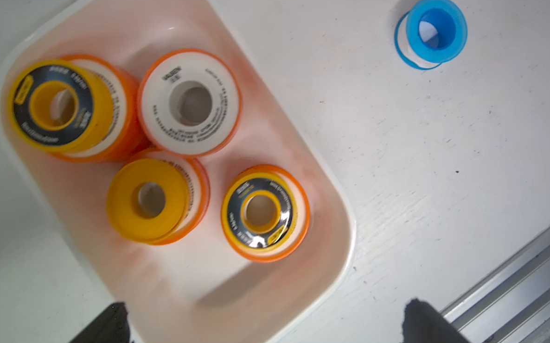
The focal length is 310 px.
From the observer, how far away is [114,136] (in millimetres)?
214

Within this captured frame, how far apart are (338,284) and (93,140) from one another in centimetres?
18.3

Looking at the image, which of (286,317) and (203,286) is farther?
(203,286)

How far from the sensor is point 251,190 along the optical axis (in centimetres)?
22.8

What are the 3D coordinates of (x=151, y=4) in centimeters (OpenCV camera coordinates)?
(-9.6, -12.1, 23.2)

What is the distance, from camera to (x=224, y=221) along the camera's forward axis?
0.747 feet

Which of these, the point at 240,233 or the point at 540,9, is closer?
the point at 240,233

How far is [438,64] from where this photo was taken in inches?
10.14

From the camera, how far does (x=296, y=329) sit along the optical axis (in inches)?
11.05

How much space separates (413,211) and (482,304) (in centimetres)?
10.0

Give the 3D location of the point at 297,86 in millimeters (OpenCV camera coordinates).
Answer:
(20, -71, 269)

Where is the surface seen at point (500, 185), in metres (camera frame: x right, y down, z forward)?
(0.205, 0.011, 0.284)

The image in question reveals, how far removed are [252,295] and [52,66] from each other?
0.698 ft

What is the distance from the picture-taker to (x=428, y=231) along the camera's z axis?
0.925 feet

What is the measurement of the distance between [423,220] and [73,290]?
302mm

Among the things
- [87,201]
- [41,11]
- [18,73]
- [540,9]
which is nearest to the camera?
[18,73]

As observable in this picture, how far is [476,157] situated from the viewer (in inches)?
11.06

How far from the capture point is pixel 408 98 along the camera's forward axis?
27.5cm

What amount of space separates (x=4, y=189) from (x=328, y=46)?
0.296 meters

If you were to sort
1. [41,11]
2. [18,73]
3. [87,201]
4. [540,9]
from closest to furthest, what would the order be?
1. [18,73]
2. [87,201]
3. [41,11]
4. [540,9]

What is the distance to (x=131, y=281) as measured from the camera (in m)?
0.232

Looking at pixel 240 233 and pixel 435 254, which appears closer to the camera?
pixel 240 233

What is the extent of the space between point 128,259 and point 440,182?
10.47 inches
